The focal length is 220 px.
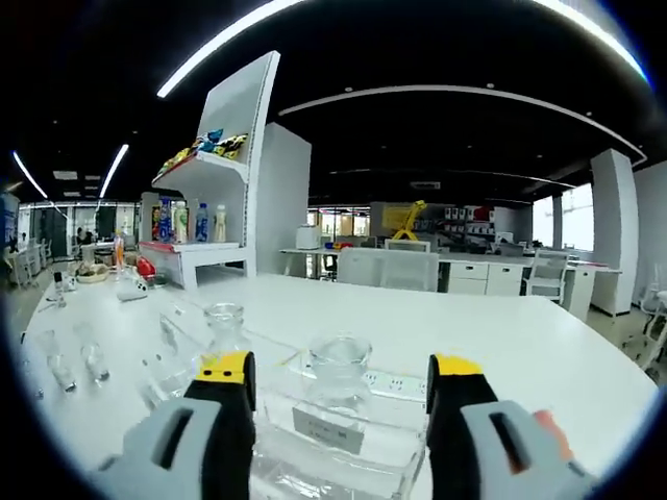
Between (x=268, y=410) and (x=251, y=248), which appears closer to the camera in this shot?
(x=268, y=410)

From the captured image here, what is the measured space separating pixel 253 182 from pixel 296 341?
824 mm

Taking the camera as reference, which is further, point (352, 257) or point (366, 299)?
point (352, 257)

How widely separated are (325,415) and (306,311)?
0.507m

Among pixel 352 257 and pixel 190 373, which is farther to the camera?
pixel 352 257

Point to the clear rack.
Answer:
(334,443)

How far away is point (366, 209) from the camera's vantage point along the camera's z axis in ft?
17.066

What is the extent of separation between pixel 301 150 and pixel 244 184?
9.266ft

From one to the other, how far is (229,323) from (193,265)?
2.405 ft

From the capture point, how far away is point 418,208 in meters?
2.294

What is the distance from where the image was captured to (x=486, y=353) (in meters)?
0.336

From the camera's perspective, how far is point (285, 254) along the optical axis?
313.9 cm

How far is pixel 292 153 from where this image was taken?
3.182 m

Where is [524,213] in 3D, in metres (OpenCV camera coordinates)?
(4.078, -0.845, 3.615)

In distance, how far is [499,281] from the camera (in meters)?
1.759

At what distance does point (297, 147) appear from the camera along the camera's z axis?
3289 millimetres

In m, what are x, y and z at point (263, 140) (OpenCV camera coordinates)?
(-1.090, -1.526, 2.617)

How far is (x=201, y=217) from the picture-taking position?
1.011 metres
